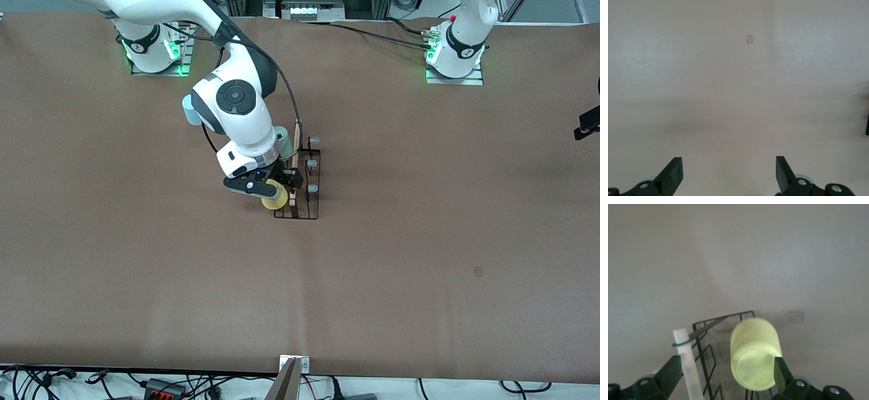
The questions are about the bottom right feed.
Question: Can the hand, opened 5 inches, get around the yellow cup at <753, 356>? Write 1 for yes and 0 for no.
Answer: 1

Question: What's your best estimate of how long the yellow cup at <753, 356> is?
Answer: 3.7 inches.

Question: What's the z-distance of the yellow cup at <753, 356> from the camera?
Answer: 6.4 inches.

